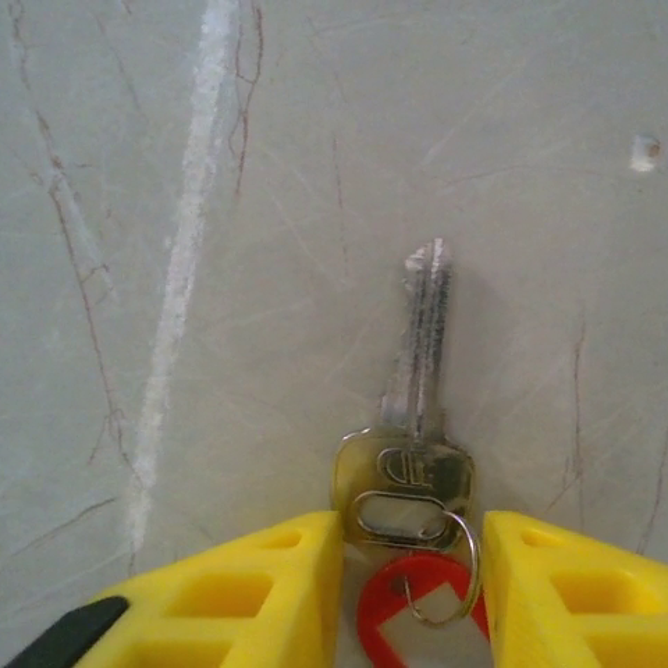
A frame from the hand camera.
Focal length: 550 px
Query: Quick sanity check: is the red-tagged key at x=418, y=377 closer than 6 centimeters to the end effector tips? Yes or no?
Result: Yes
